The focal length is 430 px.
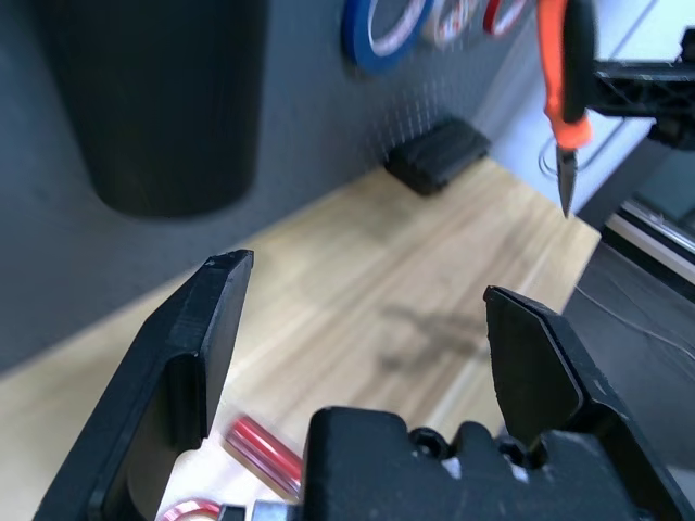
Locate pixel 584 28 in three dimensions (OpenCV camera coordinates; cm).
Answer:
(13.4, -13.0, 23.4)

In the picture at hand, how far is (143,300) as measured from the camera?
355 mm

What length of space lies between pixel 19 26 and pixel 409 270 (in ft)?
1.21

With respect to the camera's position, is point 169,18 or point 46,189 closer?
point 169,18

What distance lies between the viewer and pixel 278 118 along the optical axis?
343mm

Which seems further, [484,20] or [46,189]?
[484,20]

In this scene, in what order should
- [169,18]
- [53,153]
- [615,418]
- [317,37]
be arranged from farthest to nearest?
1. [317,37]
2. [53,153]
3. [169,18]
4. [615,418]

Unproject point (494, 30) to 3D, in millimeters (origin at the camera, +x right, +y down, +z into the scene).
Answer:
(176, -271, 493)

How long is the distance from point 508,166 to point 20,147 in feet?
3.09

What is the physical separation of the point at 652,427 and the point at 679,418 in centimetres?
14.2

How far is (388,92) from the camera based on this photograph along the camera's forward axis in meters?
0.46

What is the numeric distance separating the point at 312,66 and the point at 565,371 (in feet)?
1.02

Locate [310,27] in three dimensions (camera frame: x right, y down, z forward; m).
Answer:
(-0.024, -0.169, 0.304)

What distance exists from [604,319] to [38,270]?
5.568 feet

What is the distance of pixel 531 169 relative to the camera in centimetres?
95.6

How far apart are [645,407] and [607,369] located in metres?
0.14

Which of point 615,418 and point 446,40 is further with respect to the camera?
point 446,40

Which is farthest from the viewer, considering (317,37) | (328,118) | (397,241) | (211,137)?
(397,241)

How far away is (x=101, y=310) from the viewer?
1.062ft

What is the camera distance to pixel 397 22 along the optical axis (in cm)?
37.5

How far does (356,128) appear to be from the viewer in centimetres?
45.4

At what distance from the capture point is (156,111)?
128mm

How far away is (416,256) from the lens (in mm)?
483
